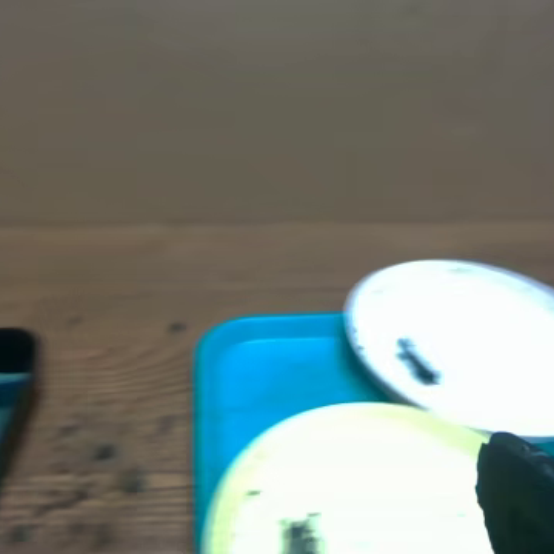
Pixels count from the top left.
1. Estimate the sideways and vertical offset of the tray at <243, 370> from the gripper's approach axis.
6 mm right / 154 mm down
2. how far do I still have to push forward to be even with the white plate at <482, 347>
about 249 mm
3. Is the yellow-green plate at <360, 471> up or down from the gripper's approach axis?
down
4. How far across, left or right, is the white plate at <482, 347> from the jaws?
188 mm right
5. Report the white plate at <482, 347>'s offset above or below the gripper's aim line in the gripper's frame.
143 mm down
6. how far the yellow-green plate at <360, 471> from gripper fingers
about 225 mm
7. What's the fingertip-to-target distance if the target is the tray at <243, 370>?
about 281 mm
